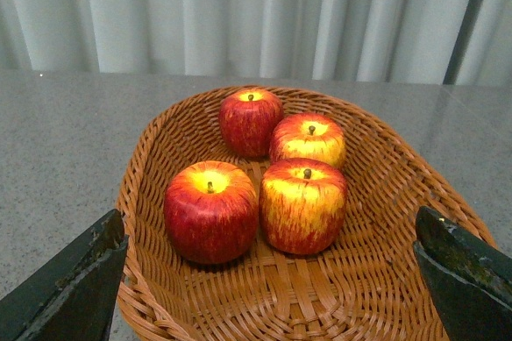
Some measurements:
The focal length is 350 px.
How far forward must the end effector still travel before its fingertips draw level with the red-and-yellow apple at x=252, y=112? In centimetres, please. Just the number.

23.4

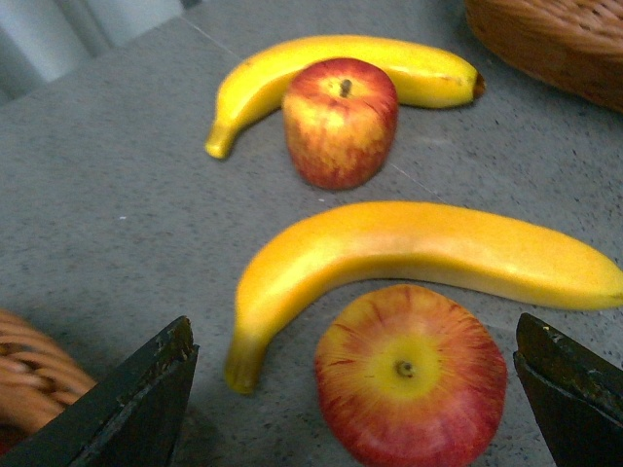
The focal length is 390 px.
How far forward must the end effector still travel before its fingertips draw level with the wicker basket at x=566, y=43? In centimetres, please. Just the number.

17.7

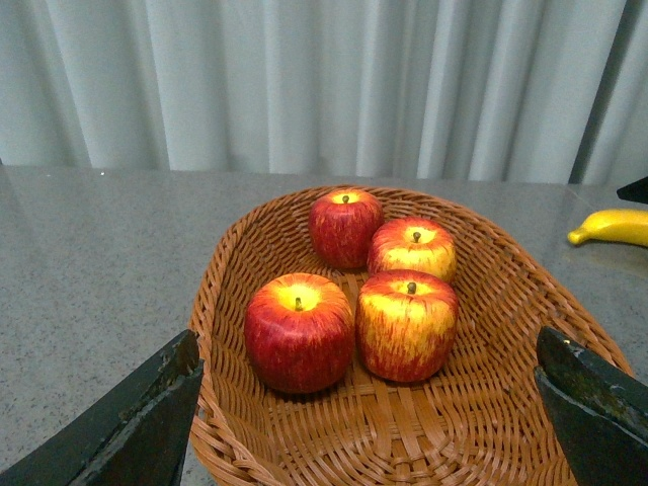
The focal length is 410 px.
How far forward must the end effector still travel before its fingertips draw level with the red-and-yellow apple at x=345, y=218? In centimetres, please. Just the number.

23.2

